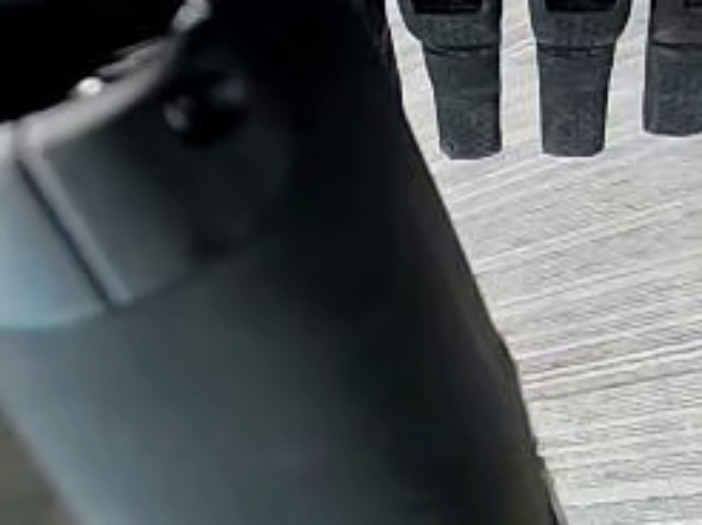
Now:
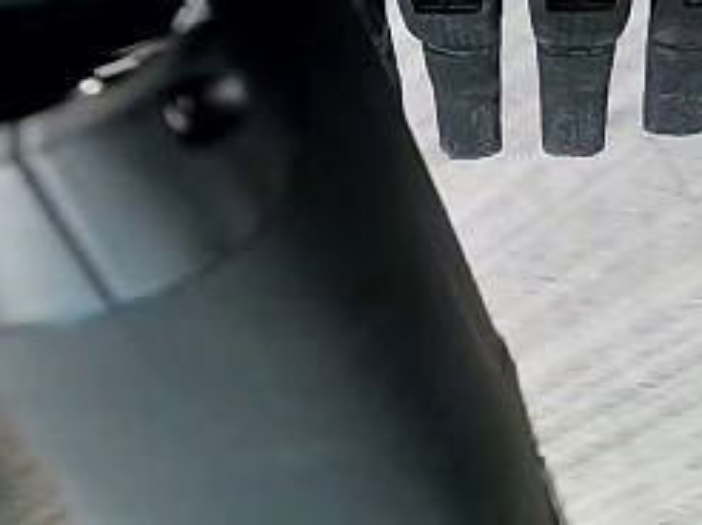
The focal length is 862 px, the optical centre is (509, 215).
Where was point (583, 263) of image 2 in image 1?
[668, 201]
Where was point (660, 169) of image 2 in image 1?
out of view
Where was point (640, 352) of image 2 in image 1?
[701, 300]
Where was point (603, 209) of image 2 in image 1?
out of view
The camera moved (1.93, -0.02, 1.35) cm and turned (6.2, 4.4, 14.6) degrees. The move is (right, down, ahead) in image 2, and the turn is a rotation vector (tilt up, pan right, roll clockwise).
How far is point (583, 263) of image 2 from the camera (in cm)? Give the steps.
In image 1: (668, 201)
Lens distortion: small
Without the rotation = (668, 201) rotated by (-6.2, -4.4, -14.6) degrees = (604, 262)
Shift in x = 604 - 583 = 21 px
Pixels from centre = 604 - 509 = 95 px
Depth = (focal length · move right - pixels from centre · move ahead) / shift = (862 · 1.93 - 95 · 1.35) / 21 = (1663.66 - 128.25) / 21 = 1535.41 / 21 = 73.1 cm
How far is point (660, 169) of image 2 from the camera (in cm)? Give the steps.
In image 1: out of view, so can't triangulate
Depth ≈ 68.5 cm
